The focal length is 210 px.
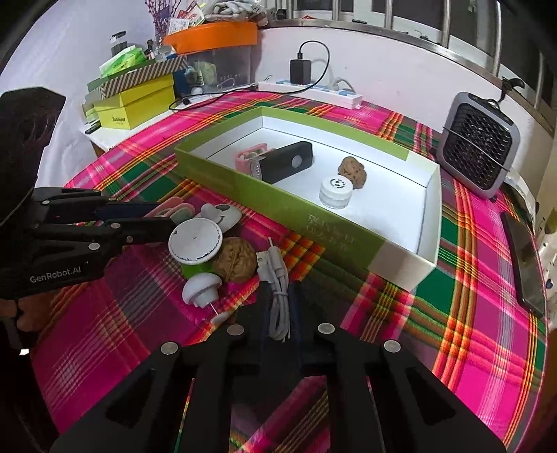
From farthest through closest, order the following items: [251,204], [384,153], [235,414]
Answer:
[384,153], [251,204], [235,414]

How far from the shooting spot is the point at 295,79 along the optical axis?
417 mm

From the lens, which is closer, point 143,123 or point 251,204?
point 251,204

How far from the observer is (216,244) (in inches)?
4.67

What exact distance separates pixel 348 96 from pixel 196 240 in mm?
431

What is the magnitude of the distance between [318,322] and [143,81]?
1.761 ft

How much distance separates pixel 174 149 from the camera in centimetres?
18.5

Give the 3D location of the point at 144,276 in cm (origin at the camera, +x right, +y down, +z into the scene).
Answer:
(-10.1, 3.3, 13.8)

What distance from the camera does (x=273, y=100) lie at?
15.98 inches

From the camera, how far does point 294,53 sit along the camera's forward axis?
445 mm

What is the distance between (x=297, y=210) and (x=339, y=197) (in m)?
0.047

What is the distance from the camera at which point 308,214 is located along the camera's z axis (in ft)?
0.455

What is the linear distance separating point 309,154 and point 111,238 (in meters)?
0.189

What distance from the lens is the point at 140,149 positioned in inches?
10.88

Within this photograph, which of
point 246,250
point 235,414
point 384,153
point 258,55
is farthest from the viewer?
point 258,55

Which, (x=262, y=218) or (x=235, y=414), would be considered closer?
(x=235, y=414)

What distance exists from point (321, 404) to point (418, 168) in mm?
238

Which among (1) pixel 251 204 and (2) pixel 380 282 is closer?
(2) pixel 380 282

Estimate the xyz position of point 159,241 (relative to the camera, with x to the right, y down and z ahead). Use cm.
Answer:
(-8.7, 0.6, 14.1)

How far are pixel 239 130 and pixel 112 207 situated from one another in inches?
7.32

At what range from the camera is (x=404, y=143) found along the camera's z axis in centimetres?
28.1

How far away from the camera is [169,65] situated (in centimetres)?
33.4

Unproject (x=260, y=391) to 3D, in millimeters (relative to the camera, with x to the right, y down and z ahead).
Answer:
(-9, 86, 94)
